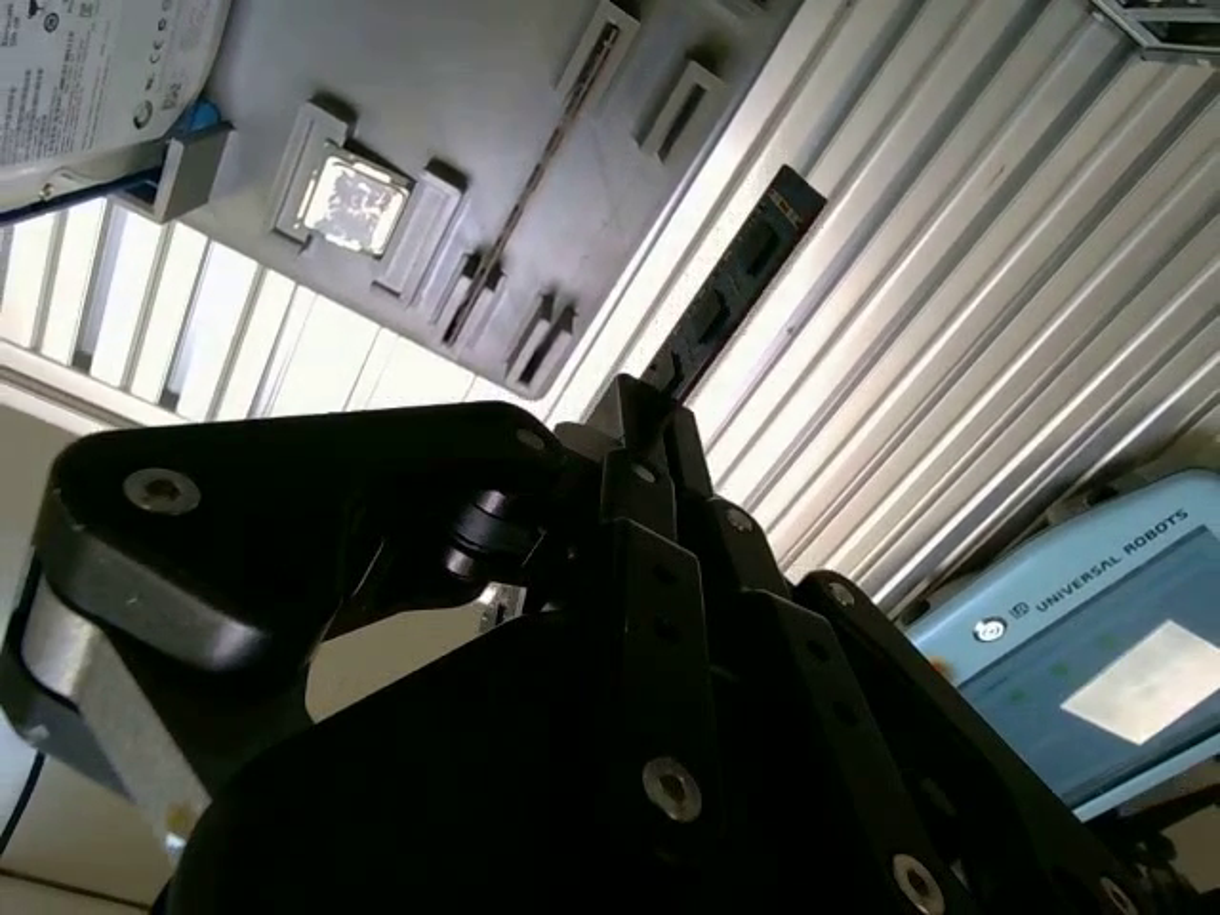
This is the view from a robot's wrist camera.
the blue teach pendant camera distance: 38.7 centimeters
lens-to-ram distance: 14.5 centimeters
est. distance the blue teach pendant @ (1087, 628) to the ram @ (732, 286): 35.2 centimeters
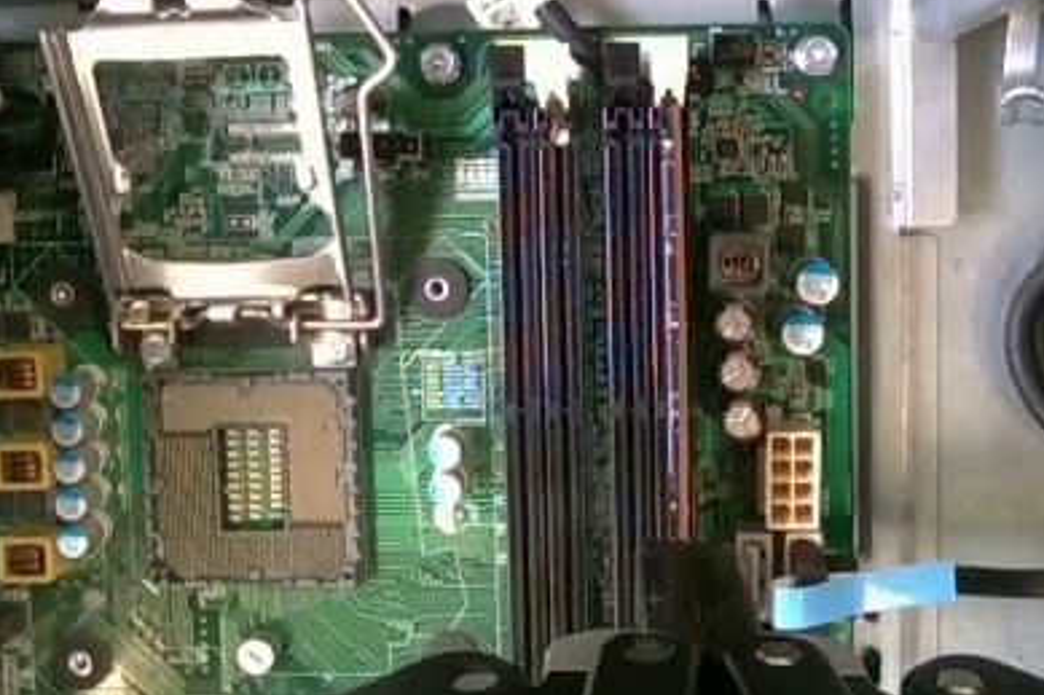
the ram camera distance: 19.6 centimeters
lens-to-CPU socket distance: 21.0 centimeters
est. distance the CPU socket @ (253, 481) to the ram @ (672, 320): 9.0 centimeters
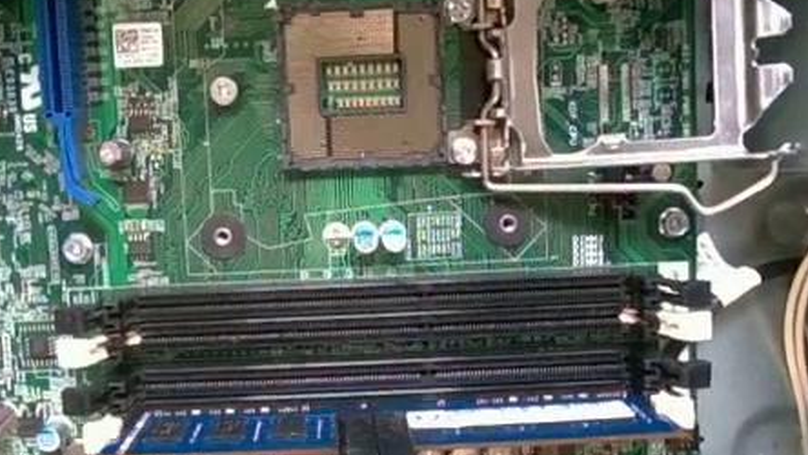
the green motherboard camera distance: 18.9 centimeters
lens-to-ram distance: 17.7 centimeters
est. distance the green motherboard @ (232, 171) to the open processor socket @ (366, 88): 4.1 centimeters
